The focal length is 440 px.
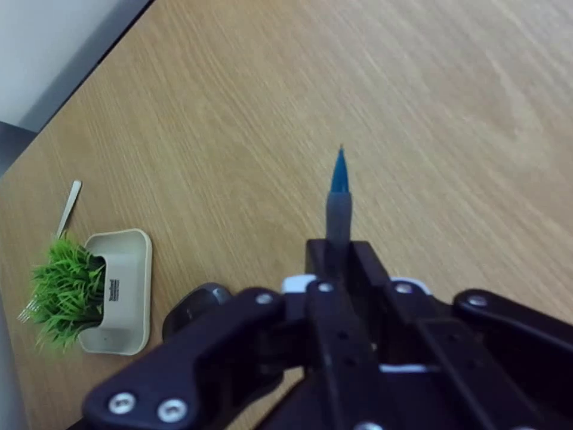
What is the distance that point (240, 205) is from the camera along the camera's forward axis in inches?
17.23

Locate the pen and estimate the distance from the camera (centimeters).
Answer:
(339, 209), 15.6 centimeters

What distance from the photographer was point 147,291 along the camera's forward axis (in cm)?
48.1

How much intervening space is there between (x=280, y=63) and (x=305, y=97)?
5.0cm

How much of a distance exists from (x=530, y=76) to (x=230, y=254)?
0.960 ft

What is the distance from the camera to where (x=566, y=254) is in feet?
0.993

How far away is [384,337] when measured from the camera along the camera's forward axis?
131 mm

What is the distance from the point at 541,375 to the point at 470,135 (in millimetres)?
266

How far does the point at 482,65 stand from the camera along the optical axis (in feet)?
1.137

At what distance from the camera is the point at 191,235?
1.523ft

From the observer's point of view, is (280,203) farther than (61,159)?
No

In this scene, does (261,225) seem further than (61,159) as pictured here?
No

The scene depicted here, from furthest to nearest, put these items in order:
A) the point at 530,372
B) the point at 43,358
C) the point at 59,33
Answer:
the point at 59,33 > the point at 43,358 > the point at 530,372

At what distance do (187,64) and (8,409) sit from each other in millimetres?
533

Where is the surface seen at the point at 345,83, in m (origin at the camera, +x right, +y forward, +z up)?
(0.053, 0.401, 0.119)

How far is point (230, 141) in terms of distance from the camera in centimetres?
45.6

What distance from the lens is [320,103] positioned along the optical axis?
1.346 feet

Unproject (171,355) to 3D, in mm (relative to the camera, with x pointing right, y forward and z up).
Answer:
(-25, 95, -31)
